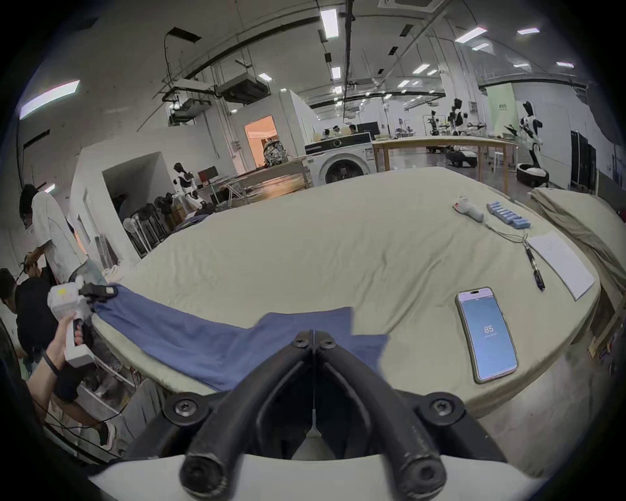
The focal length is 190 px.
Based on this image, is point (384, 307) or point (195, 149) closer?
point (384, 307)

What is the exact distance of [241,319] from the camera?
0.339 meters

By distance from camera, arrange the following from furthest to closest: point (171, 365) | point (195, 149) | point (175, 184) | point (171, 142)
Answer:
point (195, 149) → point (171, 142) → point (175, 184) → point (171, 365)

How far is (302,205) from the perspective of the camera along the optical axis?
33.73 inches

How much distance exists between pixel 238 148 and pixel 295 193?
6.232 meters

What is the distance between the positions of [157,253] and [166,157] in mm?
4938

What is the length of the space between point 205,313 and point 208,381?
192 millimetres

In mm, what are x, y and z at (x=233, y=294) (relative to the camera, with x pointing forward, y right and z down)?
(416, -192, 106)

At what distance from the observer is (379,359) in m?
0.211

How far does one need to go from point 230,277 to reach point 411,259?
46.0 cm

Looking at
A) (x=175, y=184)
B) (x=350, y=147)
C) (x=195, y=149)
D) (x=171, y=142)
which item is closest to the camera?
(x=350, y=147)

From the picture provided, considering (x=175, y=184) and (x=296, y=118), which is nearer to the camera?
(x=175, y=184)

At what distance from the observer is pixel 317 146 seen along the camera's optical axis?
1445 millimetres

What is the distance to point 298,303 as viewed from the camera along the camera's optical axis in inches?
13.57

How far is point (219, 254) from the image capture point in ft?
2.080

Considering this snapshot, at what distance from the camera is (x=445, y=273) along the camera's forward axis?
0.948 feet

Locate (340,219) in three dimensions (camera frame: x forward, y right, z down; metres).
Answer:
(0.606, 0.092, -0.103)

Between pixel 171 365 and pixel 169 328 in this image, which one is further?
pixel 169 328

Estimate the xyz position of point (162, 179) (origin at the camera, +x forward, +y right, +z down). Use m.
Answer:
(3.905, -4.309, -2.047)

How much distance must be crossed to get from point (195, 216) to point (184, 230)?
0.194m

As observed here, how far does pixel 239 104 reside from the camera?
4.952 m

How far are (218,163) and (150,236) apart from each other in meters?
3.391

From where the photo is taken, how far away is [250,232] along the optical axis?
73.4 centimetres
